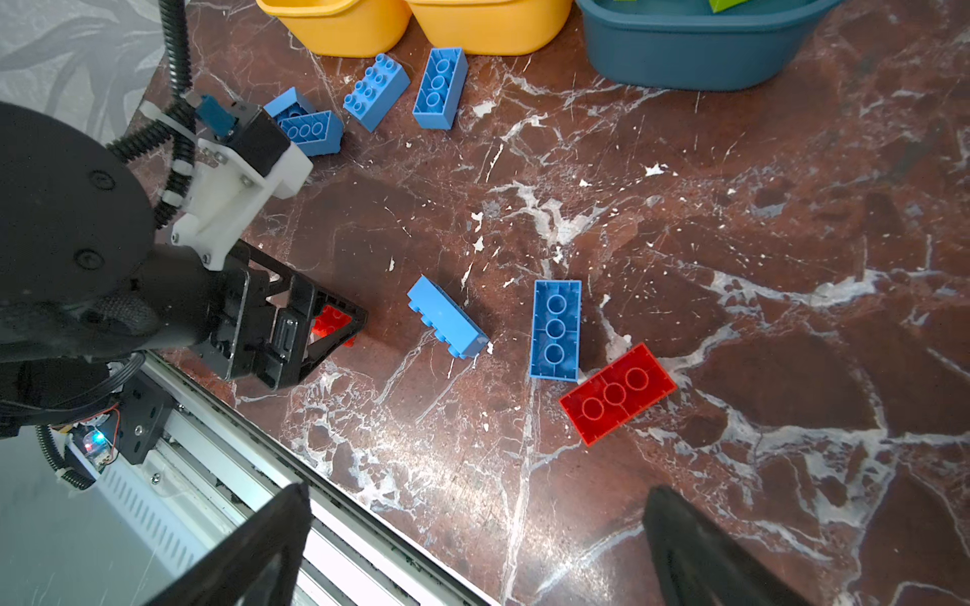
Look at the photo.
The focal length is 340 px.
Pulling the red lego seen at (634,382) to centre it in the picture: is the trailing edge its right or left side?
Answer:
Right.
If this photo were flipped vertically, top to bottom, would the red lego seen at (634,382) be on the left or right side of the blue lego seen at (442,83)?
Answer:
Right.
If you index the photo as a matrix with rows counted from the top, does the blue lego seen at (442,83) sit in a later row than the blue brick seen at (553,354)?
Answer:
No.
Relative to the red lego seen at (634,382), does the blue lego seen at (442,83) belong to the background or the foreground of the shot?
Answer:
The background.
